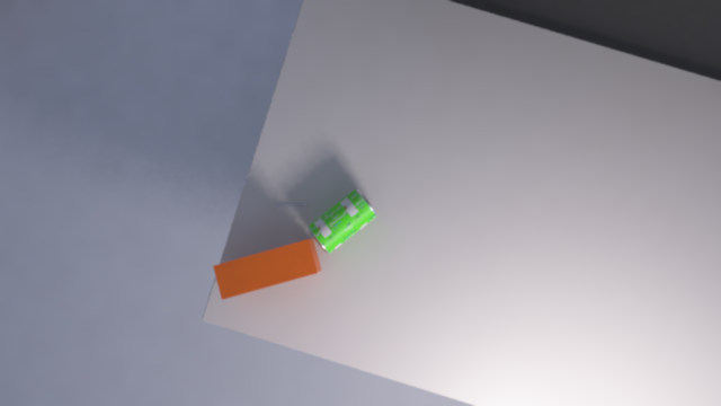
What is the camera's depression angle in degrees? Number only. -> 87
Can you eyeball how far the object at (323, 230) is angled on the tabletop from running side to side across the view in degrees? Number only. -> 38
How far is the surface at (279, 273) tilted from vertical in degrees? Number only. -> 90
